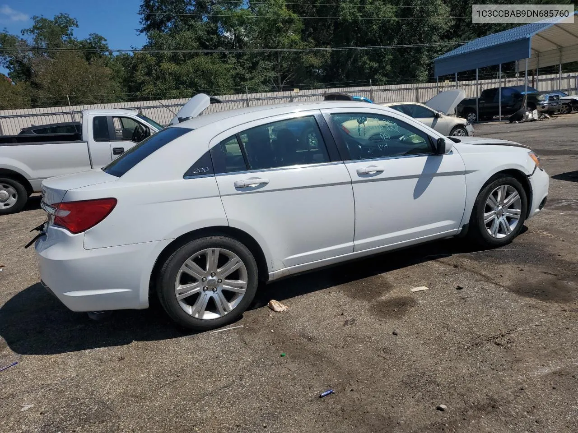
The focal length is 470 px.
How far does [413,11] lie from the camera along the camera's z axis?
4325cm

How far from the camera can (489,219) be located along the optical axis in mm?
4746

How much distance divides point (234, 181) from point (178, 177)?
418 millimetres

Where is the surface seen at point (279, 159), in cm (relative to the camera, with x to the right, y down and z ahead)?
(-8, -47, 382)

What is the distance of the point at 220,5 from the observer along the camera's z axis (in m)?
45.4

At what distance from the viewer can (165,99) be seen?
33812 millimetres

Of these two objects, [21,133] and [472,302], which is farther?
[21,133]

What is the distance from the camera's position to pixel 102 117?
9.27m

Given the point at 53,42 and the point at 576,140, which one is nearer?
the point at 576,140

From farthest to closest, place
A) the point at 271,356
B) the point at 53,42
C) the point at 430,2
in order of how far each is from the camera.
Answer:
the point at 53,42 → the point at 430,2 → the point at 271,356

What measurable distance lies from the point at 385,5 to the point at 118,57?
29.4 metres

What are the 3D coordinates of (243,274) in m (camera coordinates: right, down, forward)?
(-0.36, 0.45, 3.65)

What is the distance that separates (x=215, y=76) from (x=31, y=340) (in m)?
34.6

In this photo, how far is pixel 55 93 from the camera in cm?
3562

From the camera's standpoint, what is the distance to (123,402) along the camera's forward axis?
2814 mm

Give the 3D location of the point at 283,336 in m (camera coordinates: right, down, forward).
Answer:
(-0.04, 0.89, 3.48)

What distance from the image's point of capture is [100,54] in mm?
55750

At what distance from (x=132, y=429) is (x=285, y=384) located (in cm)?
90

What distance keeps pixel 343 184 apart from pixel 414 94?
3094 centimetres

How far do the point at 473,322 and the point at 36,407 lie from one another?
296cm

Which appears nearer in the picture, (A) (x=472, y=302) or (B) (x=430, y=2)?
(A) (x=472, y=302)

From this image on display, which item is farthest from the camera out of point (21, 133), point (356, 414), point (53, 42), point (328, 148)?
point (53, 42)

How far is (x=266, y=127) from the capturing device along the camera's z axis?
12.7 ft
